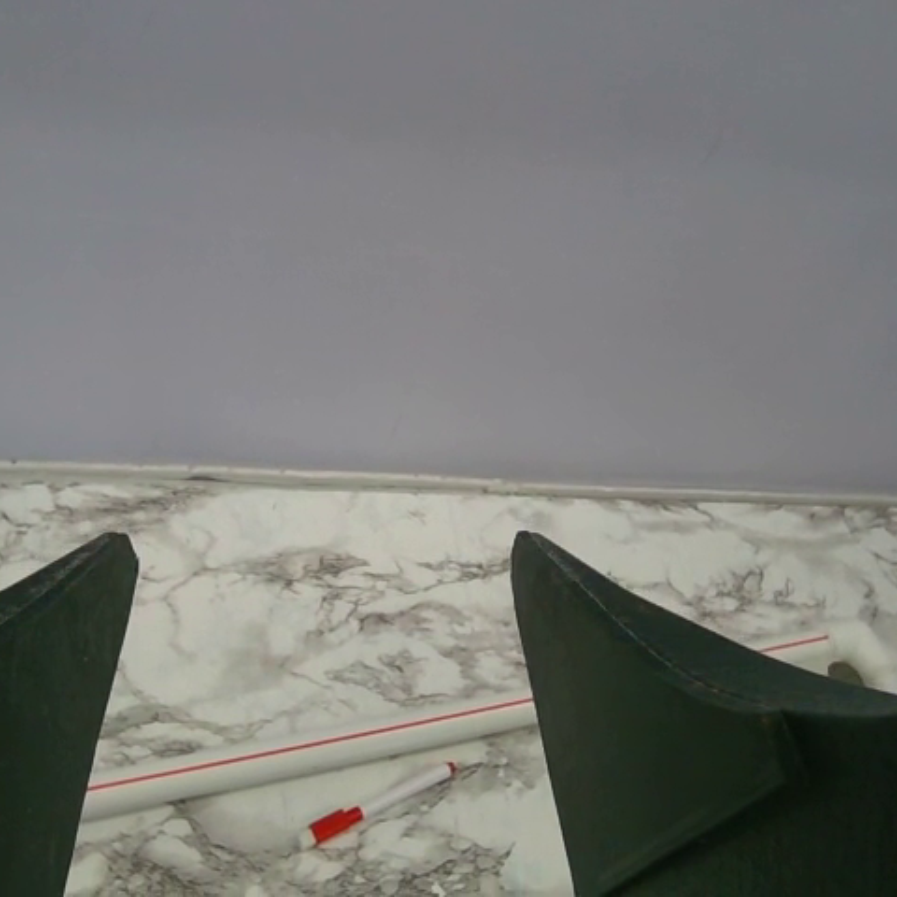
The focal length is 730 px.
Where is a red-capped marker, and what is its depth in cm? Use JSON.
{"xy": [346, 817], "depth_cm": 45.3}
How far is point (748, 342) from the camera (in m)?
0.548
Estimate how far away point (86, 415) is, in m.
0.568
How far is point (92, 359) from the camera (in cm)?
52.3
